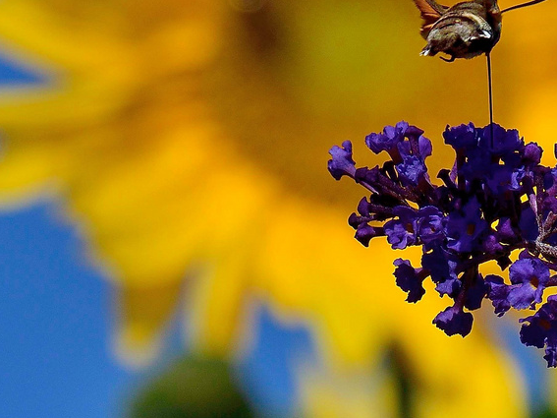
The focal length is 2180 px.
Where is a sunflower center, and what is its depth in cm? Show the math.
Location: (330, 66)
Edge pixels: (225, 53), (483, 84)
Size in the image = sqrt((483 - 225)^2 + (84 - 53)^2) = 260 px
Actual size ≈ 8.1 cm
Depth = focal length * actual size / size in the image = 2180 * 8.1 / 260 = 67.9 cm
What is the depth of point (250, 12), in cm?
67.6
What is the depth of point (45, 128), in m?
0.62
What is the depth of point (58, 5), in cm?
63.7
